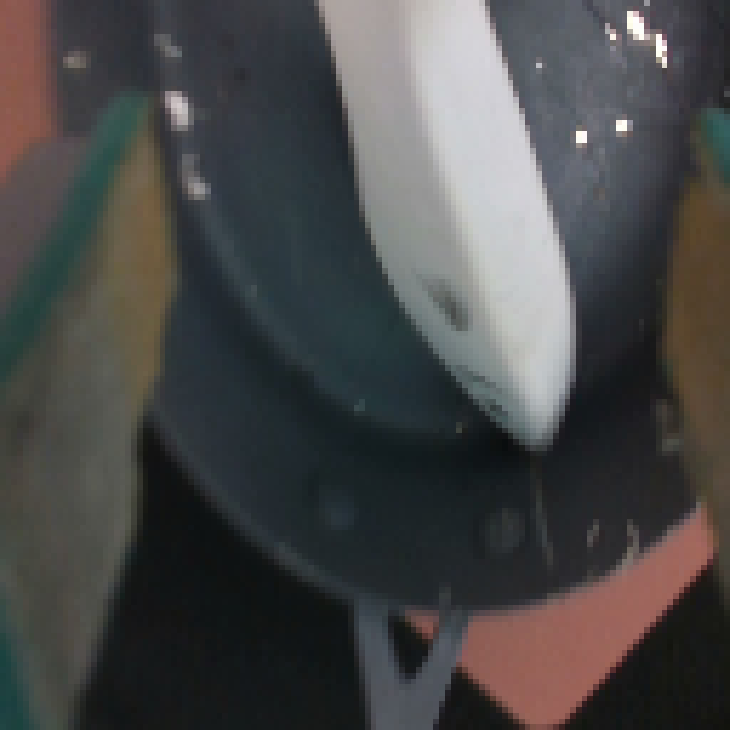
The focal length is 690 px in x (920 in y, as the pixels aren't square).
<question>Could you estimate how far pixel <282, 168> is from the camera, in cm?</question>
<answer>I'd say 16.5 centimetres.</answer>
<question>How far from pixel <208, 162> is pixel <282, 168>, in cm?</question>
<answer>Approximately 1.7 centimetres.</answer>
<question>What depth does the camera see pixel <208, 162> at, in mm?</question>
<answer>163 millimetres.</answer>
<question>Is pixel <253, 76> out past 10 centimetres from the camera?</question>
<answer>Yep.</answer>
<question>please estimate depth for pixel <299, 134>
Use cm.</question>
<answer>It's about 16.3 centimetres away.</answer>
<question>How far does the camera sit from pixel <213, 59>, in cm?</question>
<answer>About 15.6 centimetres from the camera.</answer>
